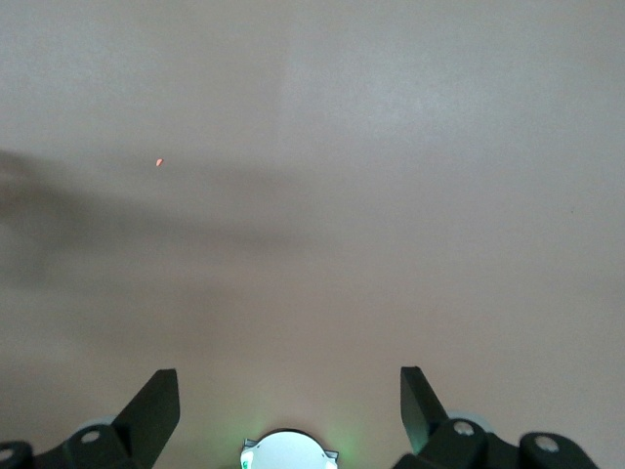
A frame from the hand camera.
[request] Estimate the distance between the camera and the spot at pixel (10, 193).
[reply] 24.1 inches
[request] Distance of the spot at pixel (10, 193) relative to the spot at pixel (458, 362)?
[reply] 31.9 inches
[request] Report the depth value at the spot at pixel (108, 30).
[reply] 21.2 inches
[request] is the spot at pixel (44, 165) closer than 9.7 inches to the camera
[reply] no
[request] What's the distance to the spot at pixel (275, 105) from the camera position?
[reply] 21.9 inches
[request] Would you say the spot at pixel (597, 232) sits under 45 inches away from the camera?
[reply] yes
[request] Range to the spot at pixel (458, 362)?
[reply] 26.2 inches
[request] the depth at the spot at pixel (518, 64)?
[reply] 20.8 inches
